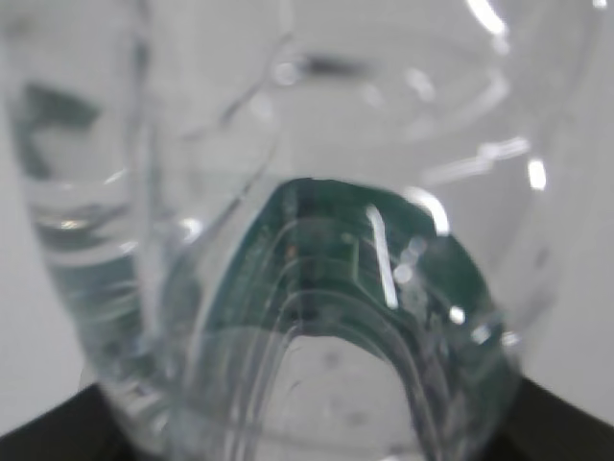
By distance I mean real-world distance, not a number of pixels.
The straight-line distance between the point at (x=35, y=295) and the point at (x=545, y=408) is 0.345 metres.
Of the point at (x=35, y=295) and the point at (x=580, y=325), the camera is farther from the point at (x=35, y=295).
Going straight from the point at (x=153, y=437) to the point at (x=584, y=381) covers 0.281 metres.
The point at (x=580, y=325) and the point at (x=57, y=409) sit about 0.290 metres from each other.
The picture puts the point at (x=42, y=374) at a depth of 0.345 metres.
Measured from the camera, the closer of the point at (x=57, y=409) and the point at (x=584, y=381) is the point at (x=57, y=409).
